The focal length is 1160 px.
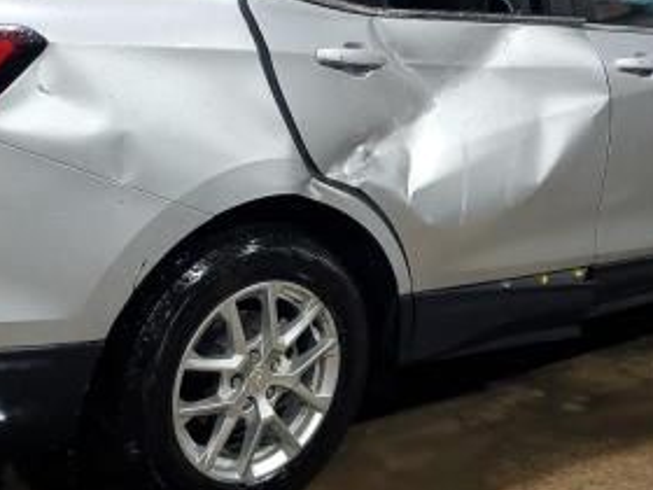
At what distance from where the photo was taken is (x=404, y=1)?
2946 mm

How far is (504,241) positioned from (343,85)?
718 millimetres

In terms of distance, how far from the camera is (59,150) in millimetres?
2282

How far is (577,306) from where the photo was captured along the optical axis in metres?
3.43

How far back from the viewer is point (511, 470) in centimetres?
323

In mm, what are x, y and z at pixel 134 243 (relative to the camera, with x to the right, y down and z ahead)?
(-400, -4, 2420)

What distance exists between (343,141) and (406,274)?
1.40 ft

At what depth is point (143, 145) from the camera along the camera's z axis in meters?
2.38

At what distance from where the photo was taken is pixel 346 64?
2714mm

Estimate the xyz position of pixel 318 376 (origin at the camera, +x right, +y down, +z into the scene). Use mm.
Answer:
(-21, 320, 2884)

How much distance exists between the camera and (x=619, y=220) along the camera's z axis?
3.46 m

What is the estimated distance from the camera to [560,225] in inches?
129

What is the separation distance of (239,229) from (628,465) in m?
1.39

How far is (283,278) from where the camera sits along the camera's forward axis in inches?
106

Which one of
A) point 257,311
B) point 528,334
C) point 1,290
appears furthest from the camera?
point 528,334

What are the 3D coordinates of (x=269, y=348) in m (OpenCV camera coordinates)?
(-0.13, 0.24, 2.75)

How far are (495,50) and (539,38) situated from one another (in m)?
0.19

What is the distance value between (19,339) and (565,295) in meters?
1.67

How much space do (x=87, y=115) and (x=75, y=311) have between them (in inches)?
15.9

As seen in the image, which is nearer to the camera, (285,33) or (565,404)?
(285,33)

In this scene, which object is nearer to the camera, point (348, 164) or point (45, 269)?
point (45, 269)

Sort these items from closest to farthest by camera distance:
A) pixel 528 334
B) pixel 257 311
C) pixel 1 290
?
pixel 1 290 < pixel 257 311 < pixel 528 334

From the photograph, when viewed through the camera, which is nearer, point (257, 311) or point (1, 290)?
point (1, 290)
